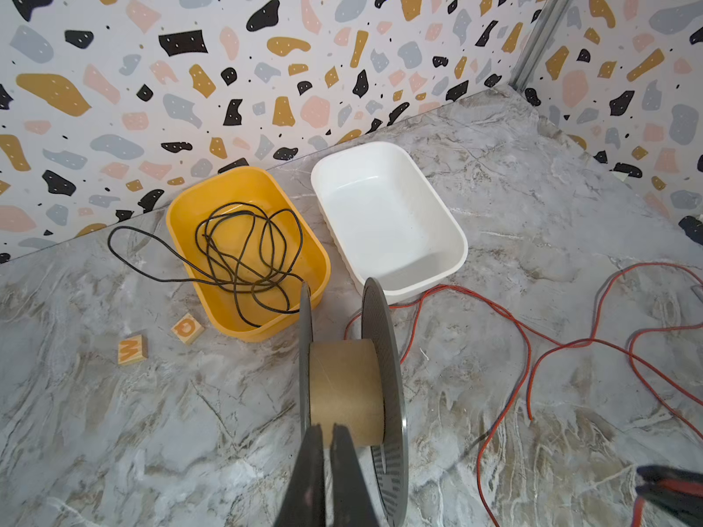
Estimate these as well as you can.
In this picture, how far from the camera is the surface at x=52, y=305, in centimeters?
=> Maybe 39.7 cm.
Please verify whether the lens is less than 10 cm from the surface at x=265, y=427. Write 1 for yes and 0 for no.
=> 0
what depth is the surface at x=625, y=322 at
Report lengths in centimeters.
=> Approximately 44.0 cm.
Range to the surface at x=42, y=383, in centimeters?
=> I'd estimate 34.8 cm.
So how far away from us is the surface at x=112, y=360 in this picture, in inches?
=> Looks like 14.4 in.
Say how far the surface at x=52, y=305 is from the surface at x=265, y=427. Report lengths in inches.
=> It comes to 14.0 in.
